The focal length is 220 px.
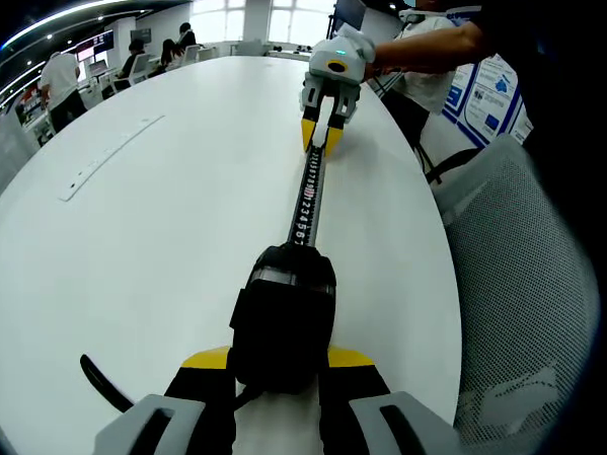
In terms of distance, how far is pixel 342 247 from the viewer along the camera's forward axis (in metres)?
0.207

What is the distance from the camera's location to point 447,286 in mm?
198

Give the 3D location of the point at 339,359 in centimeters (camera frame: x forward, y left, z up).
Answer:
(8.6, -1.8, -6.1)

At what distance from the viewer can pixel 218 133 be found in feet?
1.047

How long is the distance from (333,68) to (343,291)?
27.1 centimetres

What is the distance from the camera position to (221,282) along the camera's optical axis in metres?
0.164

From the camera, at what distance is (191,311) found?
143 millimetres

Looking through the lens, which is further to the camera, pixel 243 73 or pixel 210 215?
pixel 243 73

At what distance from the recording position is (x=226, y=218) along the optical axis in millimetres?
207

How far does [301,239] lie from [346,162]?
0.557 feet

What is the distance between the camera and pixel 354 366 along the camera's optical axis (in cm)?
8.0

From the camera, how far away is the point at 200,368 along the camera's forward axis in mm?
73

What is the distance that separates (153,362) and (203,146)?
0.961 feet

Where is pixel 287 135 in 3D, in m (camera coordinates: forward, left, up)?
(0.337, 0.025, 0.155)

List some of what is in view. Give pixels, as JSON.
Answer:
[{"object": "grey mesh chair", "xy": [523, 290]}]

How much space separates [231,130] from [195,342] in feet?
1.070

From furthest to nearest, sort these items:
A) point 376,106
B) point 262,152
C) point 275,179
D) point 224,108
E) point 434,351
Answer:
point 376,106
point 224,108
point 262,152
point 275,179
point 434,351

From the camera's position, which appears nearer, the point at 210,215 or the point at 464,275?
the point at 210,215
